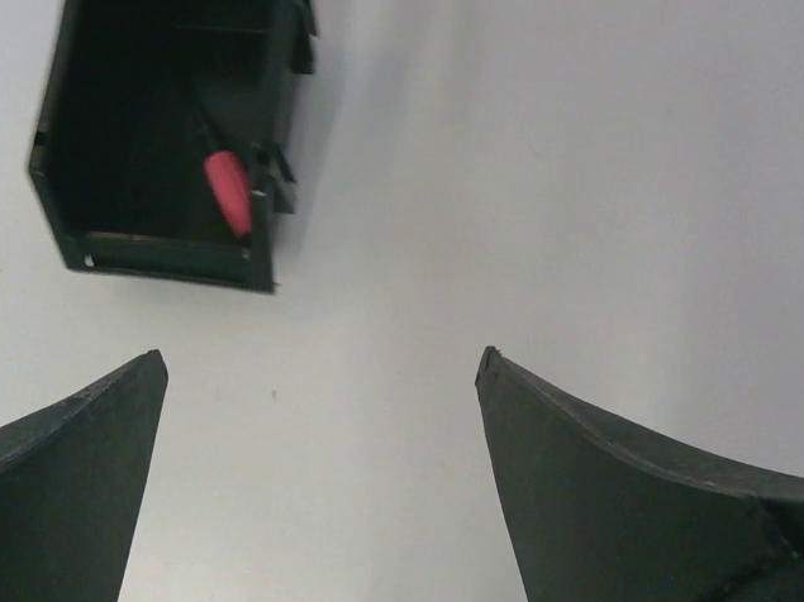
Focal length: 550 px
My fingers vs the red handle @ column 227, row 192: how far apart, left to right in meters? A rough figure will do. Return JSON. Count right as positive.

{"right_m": -0.05}

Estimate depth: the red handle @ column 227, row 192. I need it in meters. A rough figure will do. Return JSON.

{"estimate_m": 0.29}

